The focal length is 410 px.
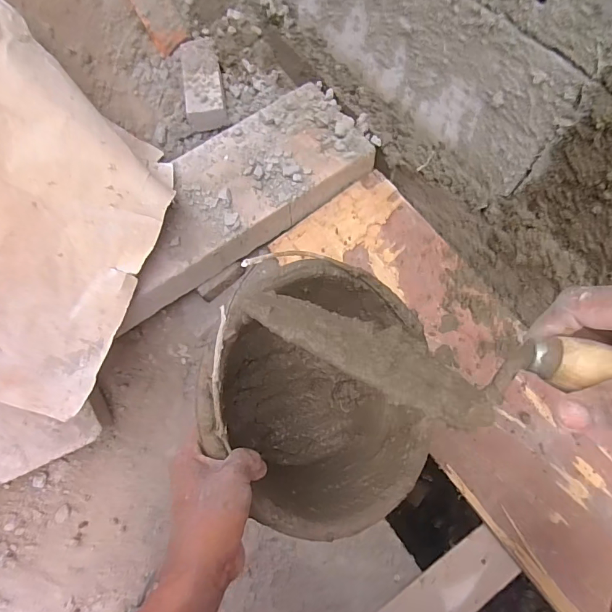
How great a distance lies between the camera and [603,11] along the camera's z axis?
0.383 m

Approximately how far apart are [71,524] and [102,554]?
0.238 ft

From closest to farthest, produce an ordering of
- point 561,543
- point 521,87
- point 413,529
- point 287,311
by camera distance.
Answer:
1. point 287,311
2. point 521,87
3. point 561,543
4. point 413,529

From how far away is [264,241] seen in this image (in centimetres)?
71.2

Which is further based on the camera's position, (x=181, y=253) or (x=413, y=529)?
(x=413, y=529)

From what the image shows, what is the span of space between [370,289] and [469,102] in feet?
1.075

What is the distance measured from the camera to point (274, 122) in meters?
0.717

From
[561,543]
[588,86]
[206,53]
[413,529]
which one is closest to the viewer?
[588,86]

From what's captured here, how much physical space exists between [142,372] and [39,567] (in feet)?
1.113

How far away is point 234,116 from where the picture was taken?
835 millimetres

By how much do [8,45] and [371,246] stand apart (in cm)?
59.6

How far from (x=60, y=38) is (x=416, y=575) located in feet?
3.682

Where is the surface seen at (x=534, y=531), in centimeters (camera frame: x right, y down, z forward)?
(32.2, 31.7, 57.8)

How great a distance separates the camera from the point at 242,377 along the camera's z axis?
0.496 meters

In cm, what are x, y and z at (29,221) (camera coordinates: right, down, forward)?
(-37.2, -11.3, 55.3)

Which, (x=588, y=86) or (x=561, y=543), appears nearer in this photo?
(x=588, y=86)

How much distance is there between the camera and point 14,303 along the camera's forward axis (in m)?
0.539

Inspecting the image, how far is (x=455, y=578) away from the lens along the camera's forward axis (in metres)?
0.594

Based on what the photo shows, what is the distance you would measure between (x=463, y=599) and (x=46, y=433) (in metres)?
0.668

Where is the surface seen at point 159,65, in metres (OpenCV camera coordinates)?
(-0.311, -0.511, 0.870)

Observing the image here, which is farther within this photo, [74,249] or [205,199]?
[205,199]

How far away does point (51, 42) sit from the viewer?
0.774 m

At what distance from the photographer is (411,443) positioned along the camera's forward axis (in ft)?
1.417
